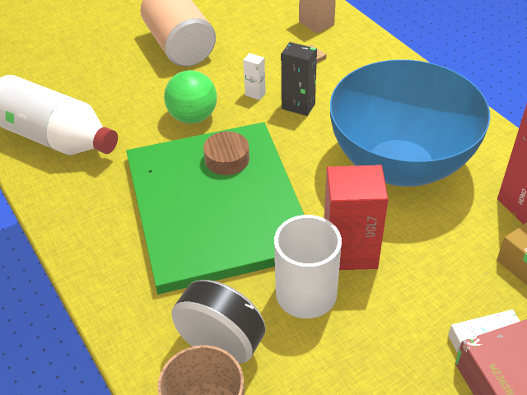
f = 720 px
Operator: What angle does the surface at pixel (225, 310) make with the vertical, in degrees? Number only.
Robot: 70
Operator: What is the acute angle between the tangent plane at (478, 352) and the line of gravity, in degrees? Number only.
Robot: 90
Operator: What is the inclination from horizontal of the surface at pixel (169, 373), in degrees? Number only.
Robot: 89
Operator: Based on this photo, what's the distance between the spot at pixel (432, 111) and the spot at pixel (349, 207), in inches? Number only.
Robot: 10.0
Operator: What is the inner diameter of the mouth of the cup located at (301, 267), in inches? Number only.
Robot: 2.2
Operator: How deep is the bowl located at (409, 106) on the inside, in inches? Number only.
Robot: 3.3
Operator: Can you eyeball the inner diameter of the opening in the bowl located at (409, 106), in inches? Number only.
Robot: 6.8
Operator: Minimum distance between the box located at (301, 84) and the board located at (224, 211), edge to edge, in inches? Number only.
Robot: 1.8
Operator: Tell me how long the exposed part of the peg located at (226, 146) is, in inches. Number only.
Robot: 0.8
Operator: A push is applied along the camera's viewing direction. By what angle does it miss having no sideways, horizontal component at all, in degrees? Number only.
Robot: 43
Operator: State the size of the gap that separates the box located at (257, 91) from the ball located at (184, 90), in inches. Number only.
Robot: 1.8
